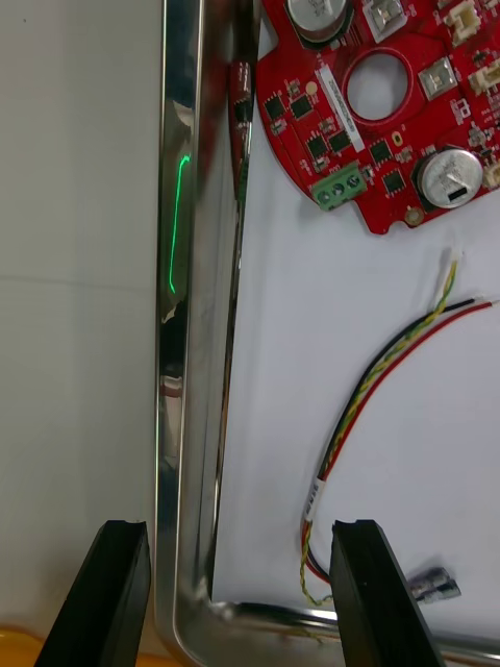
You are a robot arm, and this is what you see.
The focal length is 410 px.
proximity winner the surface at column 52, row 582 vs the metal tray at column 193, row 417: metal tray at column 193, row 417
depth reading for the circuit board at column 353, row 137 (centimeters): 13.4
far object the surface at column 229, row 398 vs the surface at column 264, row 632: surface at column 264, row 632
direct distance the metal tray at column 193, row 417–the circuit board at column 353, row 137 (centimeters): 11.3
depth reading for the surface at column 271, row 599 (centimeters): 21.0
